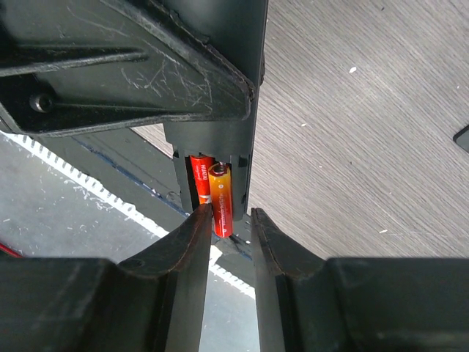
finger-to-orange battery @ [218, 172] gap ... 2.8cm
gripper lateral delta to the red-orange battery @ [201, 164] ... left: 1.3cm
